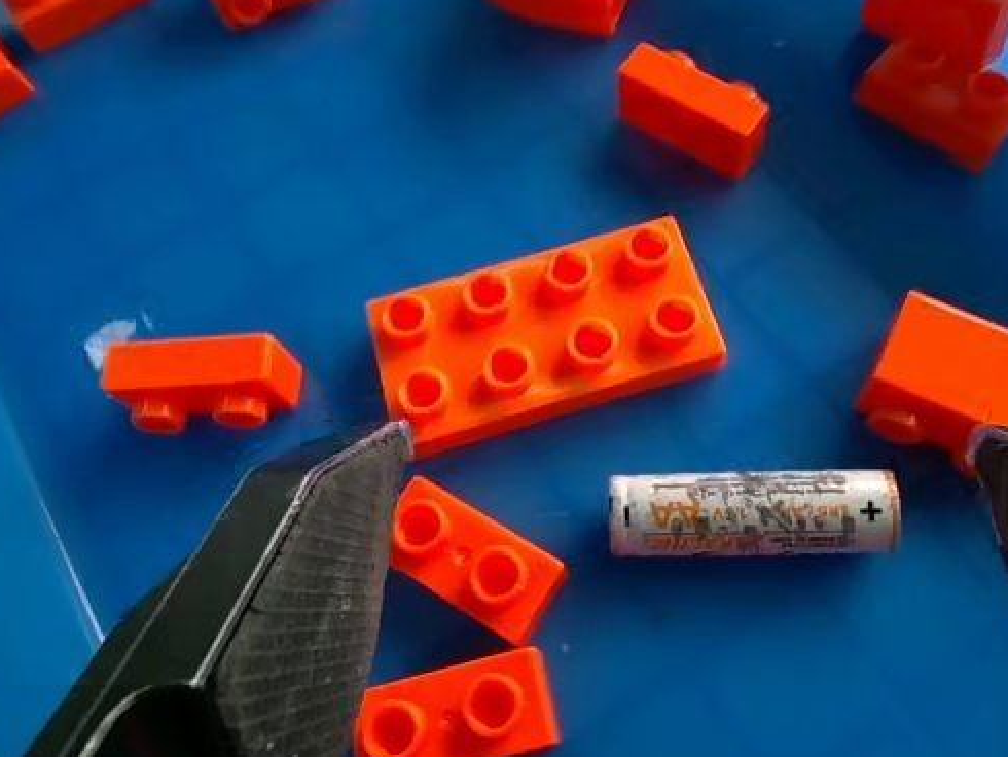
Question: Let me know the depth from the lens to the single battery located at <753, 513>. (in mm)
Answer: approximately 131 millimetres

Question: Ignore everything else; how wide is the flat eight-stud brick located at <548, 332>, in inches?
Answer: approximately 1.3 inches

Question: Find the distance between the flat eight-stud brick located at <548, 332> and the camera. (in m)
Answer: approximately 0.155 metres

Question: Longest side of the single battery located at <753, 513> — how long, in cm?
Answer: approximately 4.7 centimetres

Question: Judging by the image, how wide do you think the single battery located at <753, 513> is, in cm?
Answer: approximately 1.4 centimetres

